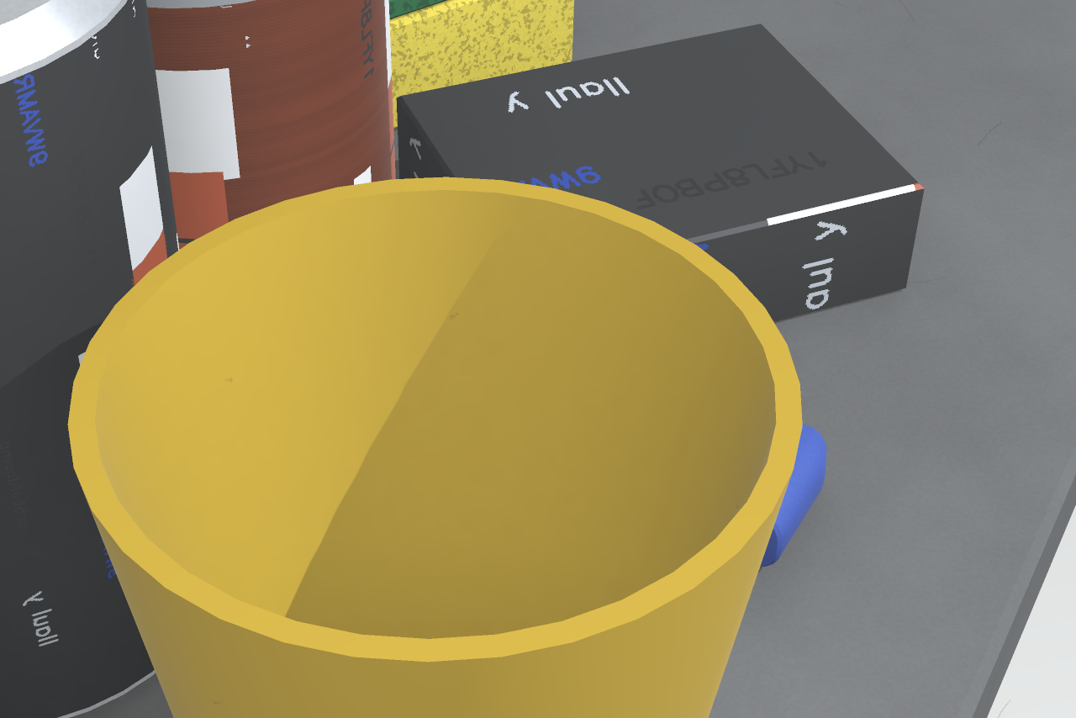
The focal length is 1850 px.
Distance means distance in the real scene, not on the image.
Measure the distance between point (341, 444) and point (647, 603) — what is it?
84 millimetres

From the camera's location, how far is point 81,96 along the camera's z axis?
23.2cm

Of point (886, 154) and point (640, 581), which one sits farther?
point (886, 154)

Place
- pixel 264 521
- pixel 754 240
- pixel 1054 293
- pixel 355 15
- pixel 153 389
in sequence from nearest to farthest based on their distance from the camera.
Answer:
pixel 153 389 < pixel 264 521 < pixel 355 15 < pixel 754 240 < pixel 1054 293

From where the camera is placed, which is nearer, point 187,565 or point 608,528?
point 187,565

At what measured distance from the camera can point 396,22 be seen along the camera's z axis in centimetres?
41.0

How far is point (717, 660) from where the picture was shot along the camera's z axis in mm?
215

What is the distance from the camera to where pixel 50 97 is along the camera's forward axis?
22.7cm

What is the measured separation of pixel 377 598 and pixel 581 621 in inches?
3.81

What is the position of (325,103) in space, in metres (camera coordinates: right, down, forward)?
(-0.037, -0.045, 0.324)

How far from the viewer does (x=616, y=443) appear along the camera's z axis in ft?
0.840

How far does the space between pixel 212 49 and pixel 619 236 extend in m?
0.099

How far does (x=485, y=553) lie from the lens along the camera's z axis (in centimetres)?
27.7

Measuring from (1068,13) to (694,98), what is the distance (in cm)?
13.8

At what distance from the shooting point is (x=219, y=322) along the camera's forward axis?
9.42 inches

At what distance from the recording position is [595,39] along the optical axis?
461 millimetres

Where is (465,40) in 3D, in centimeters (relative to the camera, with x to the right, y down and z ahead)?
(-1.7, -7.3, 42.4)

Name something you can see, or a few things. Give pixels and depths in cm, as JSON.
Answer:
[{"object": "box", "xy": [693, 159], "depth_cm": 37.3}]
